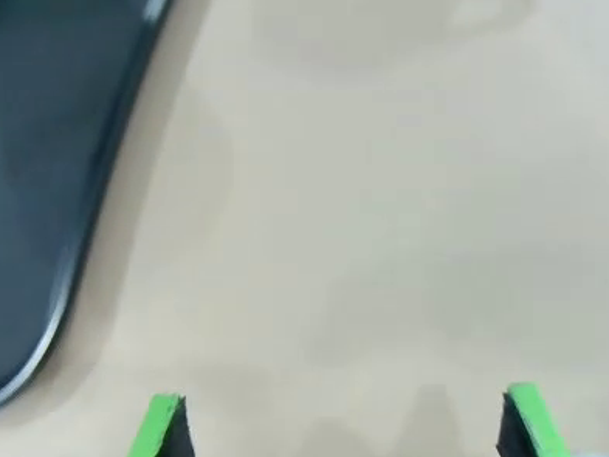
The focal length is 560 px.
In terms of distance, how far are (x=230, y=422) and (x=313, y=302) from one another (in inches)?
2.02

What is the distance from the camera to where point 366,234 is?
201 millimetres

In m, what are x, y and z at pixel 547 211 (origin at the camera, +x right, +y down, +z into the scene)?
(0.090, -0.007, 0.195)

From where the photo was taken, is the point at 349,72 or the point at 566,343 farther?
the point at 349,72

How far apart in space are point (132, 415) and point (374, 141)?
137 millimetres

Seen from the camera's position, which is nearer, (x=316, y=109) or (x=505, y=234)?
(x=505, y=234)

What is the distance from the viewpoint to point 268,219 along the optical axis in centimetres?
20.8

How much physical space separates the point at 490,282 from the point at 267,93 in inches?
4.53

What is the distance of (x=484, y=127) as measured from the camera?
208 millimetres

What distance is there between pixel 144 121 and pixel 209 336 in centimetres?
9.6

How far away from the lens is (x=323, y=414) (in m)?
0.183

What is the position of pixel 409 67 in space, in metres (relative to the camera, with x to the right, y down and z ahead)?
(0.042, -0.066, 0.220)

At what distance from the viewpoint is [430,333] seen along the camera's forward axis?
0.613 ft

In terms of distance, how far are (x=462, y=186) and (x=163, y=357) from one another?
12.7cm

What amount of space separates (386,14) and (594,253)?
5.18 inches

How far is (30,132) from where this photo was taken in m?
0.232

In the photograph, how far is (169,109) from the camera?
22.9 centimetres

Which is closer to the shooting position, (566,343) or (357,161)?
(566,343)

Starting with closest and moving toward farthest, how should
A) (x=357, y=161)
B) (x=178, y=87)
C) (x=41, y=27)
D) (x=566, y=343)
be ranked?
(x=566, y=343) < (x=357, y=161) < (x=178, y=87) < (x=41, y=27)

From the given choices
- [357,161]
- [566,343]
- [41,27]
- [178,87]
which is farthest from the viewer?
[41,27]

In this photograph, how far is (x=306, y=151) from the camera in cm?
21.4

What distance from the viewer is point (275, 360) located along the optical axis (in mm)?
191

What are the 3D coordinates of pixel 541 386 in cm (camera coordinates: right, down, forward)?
(8.1, 5.4, 17.6)
